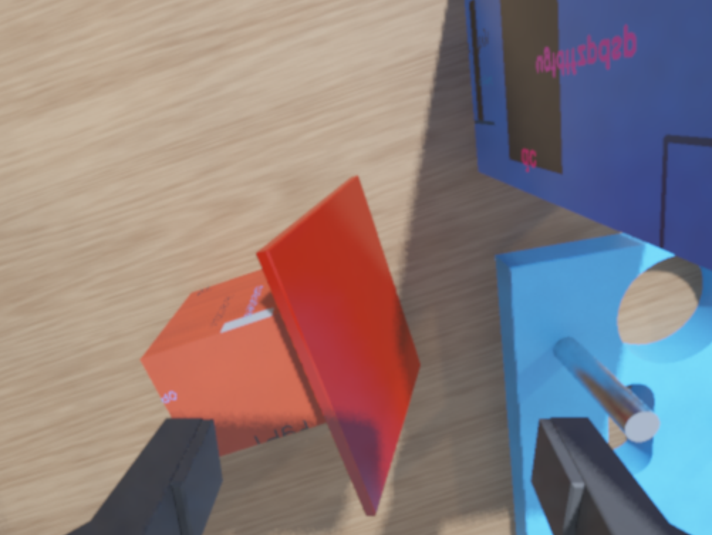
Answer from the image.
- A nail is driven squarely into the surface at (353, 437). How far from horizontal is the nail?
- 22°.
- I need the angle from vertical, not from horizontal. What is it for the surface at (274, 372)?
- 90°.
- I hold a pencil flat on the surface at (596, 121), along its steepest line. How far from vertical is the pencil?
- 0°.
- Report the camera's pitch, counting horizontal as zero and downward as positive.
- 72°.
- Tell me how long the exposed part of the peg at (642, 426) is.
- 53 mm.
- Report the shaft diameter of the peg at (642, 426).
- 11 mm.
